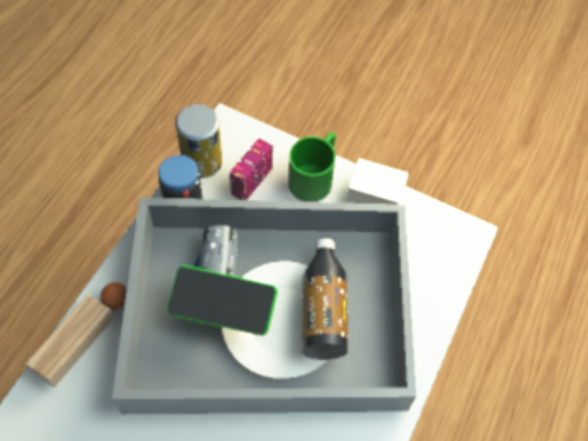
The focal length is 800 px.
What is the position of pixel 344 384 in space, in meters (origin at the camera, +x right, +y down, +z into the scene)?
(0.075, 0.238, 1.176)

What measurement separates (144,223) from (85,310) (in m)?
0.146

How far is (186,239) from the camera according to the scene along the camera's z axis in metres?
1.280

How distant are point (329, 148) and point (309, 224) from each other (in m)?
0.125

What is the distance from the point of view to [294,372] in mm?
1168

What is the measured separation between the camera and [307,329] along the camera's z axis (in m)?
1.142

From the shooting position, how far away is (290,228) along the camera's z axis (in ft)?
4.215

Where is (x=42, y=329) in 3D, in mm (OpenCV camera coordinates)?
(-624, 270, 2133)

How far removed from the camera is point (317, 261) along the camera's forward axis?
46.82 inches

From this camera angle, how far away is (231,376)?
1180mm

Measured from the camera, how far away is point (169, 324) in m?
1.215

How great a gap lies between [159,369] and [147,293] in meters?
0.119

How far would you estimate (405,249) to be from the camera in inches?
47.24

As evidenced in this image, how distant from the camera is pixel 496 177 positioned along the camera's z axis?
93.76 inches

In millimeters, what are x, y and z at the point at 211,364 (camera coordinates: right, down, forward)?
(-116, 206, 1188)
